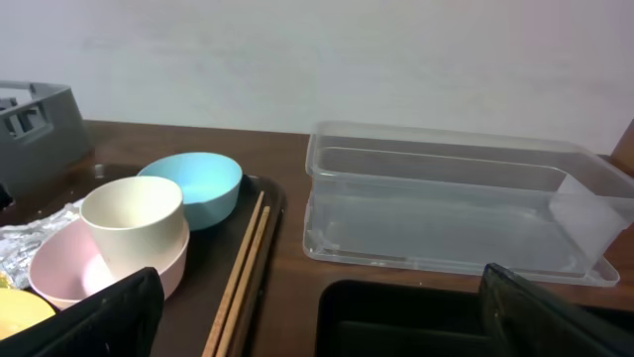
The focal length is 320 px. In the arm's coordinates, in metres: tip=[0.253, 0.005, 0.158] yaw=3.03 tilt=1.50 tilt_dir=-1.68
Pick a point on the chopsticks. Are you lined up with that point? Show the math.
Chopsticks: at (247, 273)
Spot straight below the gripper: below the picture
Gap right in the picture ≈ -0.061 m
Gap up in the picture ≈ 0.156 m
Picture right, in the arm's axes = (cos(yaw), sin(yaw)) = (cos(3.03), sin(3.03)) = (-0.994, 0.111)
Picture up, in the arm's axes = (-sin(yaw), cos(yaw)) = (-0.111, -0.994)
Move = gap right × picture right + gap up × picture up = -0.061 × (-0.994, 0.111) + 0.156 × (-0.111, -0.994) = (0.043, -0.162) m
Goal = tip + move = (0.253, 0.005) + (0.043, -0.162) = (0.296, -0.157) m
Length of the move = √(0.043² + (-0.162)²) = 0.168 m
Lined up (within 0.02 m)? 0.168 ≥ 0.02, so no
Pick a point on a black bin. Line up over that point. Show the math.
Black bin: at (416, 322)
Spot straight below the gripper: below the picture
Gap right in the picture ≈ 0.088 m
Gap up in the picture ≈ 0.111 m
Picture right, in the arm's axes = (cos(yaw), sin(yaw)) = (cos(3.03), sin(3.03)) = (-0.994, 0.111)
Picture up, in the arm's axes = (-sin(yaw), cos(yaw)) = (-0.111, -0.994)
Move = gap right × picture right + gap up × picture up = 0.088 × (-0.994, 0.111) + 0.111 × (-0.111, -0.994) = (-0.100, -0.101) m
Goal = tip + move = (0.253, 0.005) + (-0.100, -0.101) = (0.153, -0.096) m
Length of the move = √((-0.100)² + (-0.101)²) = 0.142 m
Lined up before moving (within 0.02 m)? 0.142 ≥ 0.02, so no
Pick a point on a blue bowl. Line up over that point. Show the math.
Blue bowl: at (193, 183)
Spot straight below the gripper: below the picture
Gap right in the picture ≈ -0.158 m
Gap up in the picture ≈ 0.299 m
Picture right, in the arm's axes = (cos(yaw), sin(yaw)) = (cos(3.03), sin(3.03)) = (-0.994, 0.111)
Picture up, in the arm's axes = (-sin(yaw), cos(yaw)) = (-0.111, -0.994)
Move = gap right × picture right + gap up × picture up = -0.158 × (-0.994, 0.111) + 0.299 × (-0.111, -0.994) = (0.124, -0.315) m
Goal = tip + move = (0.253, 0.005) + (0.124, -0.315) = (0.377, -0.310) m
Length of the move = √(0.124² + (-0.315)²) = 0.339 m
Lined up before moving (within 0.02 m)? 0.339 ≥ 0.02, so no
